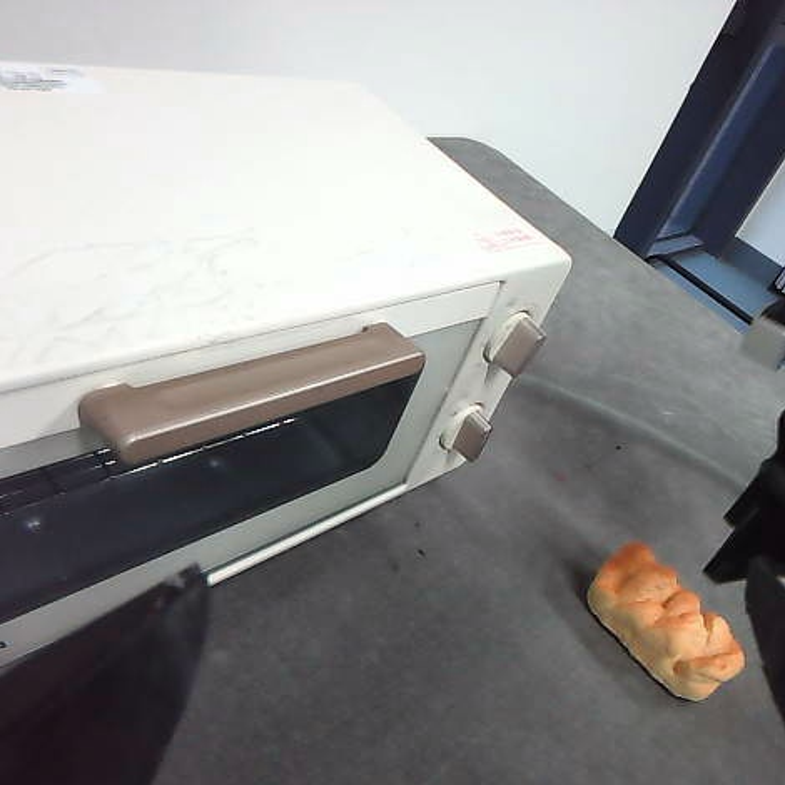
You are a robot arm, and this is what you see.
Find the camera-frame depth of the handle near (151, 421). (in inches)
9.6 inches
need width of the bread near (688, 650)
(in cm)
5.7 centimetres
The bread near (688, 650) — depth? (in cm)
46.8 centimetres
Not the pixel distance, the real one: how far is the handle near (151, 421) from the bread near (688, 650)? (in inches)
14.0 inches
